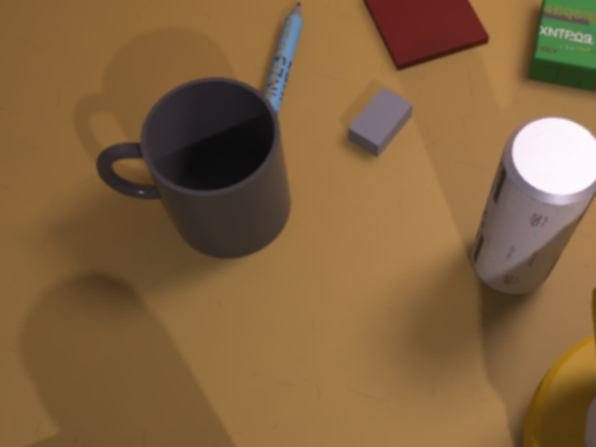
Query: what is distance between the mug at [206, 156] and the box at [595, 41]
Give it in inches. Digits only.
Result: 11.4
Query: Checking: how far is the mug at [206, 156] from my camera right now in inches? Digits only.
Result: 21.9
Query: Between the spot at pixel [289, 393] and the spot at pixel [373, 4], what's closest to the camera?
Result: spot at pixel [289, 393]
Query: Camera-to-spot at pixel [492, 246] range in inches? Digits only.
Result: 18.2
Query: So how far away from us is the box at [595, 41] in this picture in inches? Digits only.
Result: 22.0
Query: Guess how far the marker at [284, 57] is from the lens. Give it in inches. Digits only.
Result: 23.0
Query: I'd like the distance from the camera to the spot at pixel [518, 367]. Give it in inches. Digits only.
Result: 19.1
